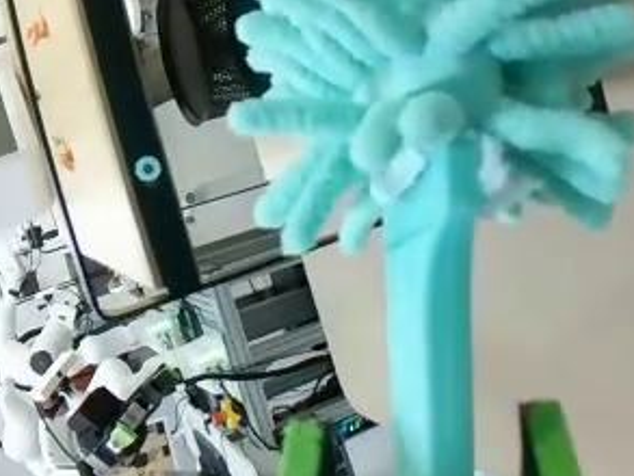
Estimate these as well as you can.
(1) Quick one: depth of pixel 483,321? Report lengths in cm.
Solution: 91.7cm
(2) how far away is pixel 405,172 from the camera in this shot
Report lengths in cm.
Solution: 12.2cm
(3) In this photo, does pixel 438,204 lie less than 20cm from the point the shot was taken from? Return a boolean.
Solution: true
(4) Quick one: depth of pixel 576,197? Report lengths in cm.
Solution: 12.3cm
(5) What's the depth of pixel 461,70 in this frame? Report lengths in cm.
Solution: 11.9cm
